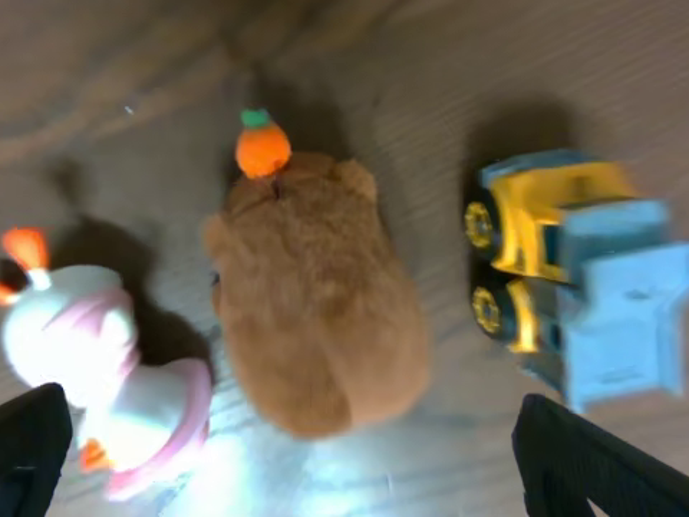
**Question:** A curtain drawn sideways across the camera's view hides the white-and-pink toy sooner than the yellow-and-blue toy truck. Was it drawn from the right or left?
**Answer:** left

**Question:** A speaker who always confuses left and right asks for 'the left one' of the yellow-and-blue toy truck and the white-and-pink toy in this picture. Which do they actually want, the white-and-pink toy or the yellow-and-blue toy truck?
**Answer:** the yellow-and-blue toy truck

